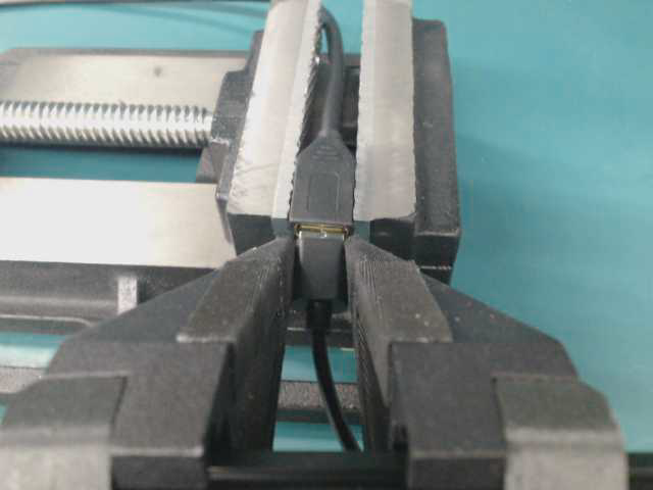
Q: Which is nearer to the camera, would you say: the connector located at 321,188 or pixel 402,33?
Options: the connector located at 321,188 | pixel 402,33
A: the connector located at 321,188
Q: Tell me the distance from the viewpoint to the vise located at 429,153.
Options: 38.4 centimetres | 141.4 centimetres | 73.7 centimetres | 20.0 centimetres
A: 20.0 centimetres
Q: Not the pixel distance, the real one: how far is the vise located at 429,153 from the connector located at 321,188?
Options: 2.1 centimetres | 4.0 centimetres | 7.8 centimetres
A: 4.0 centimetres
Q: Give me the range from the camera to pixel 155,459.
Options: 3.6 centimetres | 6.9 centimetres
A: 6.9 centimetres
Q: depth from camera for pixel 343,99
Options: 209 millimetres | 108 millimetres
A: 209 millimetres
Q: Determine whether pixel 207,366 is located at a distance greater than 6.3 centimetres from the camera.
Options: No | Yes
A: Yes
